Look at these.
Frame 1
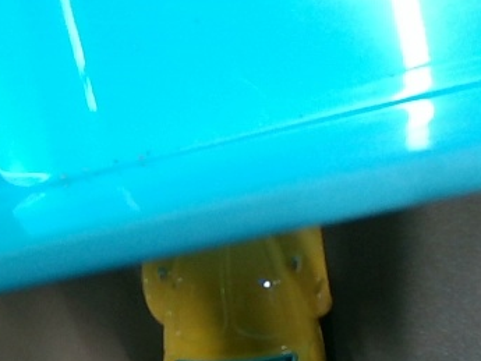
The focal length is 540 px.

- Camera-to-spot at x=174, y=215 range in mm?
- 144 millimetres
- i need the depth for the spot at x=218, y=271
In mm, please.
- 131 millimetres
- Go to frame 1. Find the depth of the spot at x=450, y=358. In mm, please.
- 145 millimetres
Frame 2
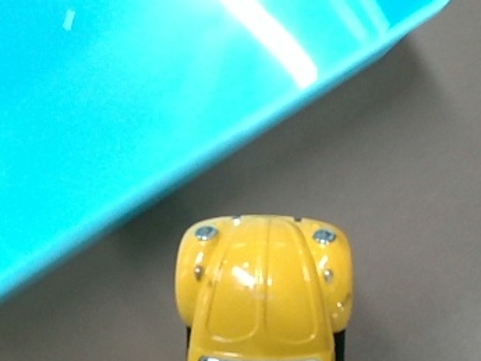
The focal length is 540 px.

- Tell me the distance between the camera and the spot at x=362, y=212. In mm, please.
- 306 millimetres
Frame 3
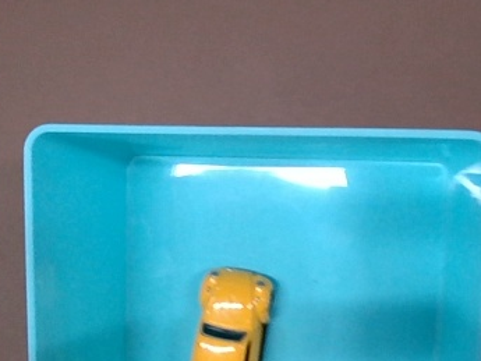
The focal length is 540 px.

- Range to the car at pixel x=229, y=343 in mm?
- 339 millimetres
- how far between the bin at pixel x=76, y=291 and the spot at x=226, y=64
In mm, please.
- 177 millimetres
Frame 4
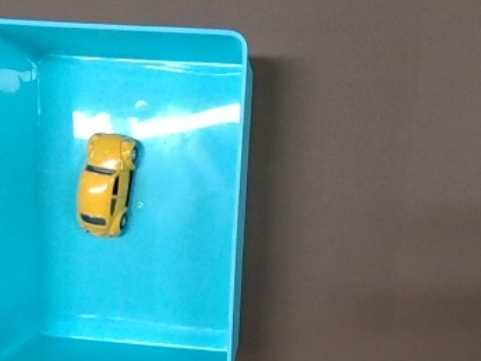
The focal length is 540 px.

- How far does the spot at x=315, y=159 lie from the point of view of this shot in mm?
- 547 millimetres
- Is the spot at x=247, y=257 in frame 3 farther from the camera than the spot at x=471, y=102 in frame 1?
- yes
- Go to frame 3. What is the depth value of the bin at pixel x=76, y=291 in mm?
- 338 millimetres
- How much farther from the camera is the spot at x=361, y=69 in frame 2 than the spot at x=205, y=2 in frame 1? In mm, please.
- 157 millimetres
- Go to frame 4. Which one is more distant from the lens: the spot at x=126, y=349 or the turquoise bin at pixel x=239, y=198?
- the spot at x=126, y=349
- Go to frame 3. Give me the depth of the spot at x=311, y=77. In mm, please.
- 364 millimetres
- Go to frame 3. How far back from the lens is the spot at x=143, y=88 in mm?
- 392 millimetres
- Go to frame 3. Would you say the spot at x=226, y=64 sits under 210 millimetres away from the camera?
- no
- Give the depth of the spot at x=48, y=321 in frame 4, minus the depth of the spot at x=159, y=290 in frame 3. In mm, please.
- 210 millimetres
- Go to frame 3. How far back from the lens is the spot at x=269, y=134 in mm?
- 271 millimetres
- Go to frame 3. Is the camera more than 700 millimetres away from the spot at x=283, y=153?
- no
